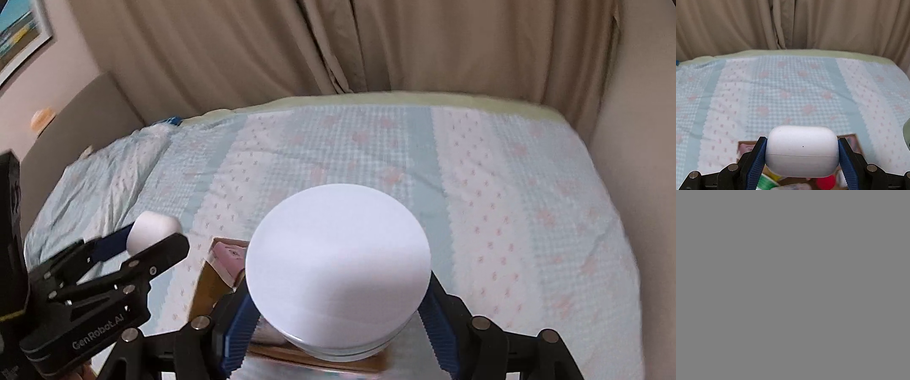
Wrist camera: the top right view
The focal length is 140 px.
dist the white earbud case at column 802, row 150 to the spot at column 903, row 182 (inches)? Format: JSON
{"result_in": 2.7}
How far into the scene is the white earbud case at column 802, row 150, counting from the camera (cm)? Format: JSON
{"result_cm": 8.9}
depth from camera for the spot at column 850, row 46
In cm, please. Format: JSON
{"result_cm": 79.8}
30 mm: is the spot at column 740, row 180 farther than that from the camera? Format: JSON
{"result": true}
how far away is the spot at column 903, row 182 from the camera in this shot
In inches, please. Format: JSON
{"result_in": 1.9}
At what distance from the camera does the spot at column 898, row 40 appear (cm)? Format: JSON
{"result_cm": 76.7}
